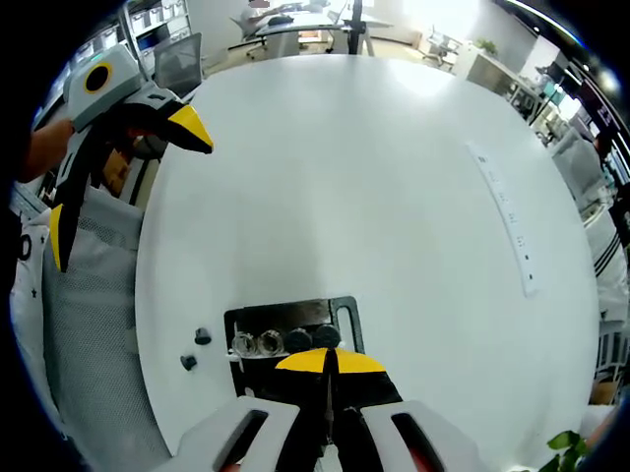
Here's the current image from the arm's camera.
estimated depth of point (x=172, y=251):
8.5 inches
greater camera distance (point (x=231, y=151), point (x=485, y=325)):
point (x=231, y=151)
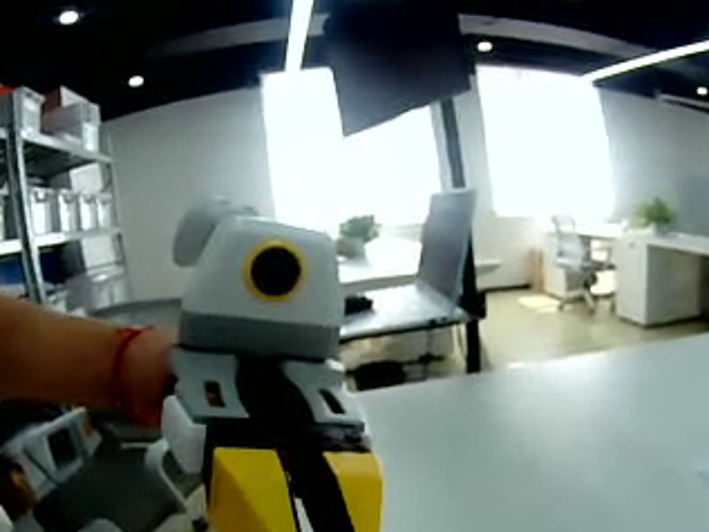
estimated depth of point (x=562, y=209):
192.3 inches
greater camera distance (point (x=669, y=253), point (x=589, y=164)):
point (x=589, y=164)
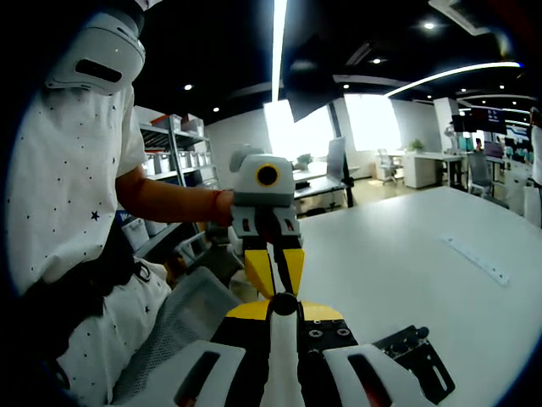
estimated depth of point (x=383, y=172):
153.4 inches
greater camera distance (point (x=156, y=215), point (x=427, y=173)):
point (x=427, y=173)
